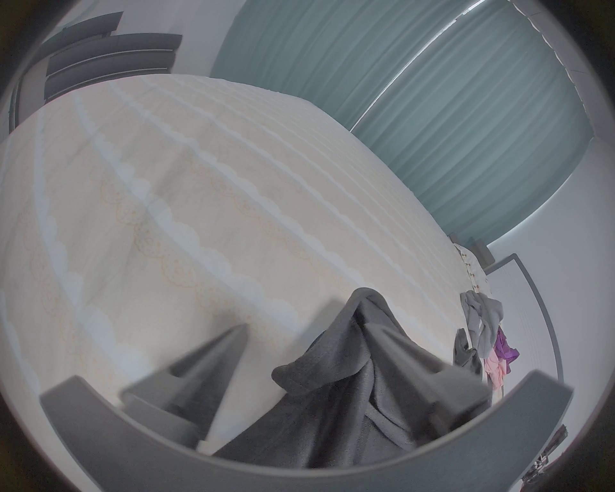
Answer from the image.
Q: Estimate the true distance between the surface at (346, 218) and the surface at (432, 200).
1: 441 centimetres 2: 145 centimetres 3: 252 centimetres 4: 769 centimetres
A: 2
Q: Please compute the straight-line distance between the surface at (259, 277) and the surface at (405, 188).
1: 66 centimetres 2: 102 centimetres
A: 2
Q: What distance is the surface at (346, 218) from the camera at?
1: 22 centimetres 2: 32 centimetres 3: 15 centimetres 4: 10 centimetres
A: 1
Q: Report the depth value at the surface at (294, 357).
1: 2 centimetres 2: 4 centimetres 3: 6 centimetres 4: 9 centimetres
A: 4
